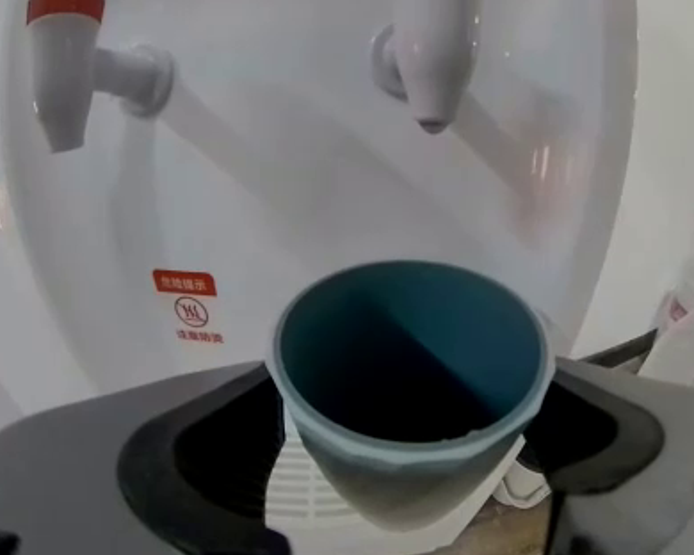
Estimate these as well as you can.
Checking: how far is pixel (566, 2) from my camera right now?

51 mm

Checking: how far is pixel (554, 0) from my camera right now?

52 mm

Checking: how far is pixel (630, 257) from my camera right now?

383 mm

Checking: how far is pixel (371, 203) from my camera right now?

109 mm

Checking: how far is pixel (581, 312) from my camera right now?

385 mm

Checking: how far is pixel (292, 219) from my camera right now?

114 mm

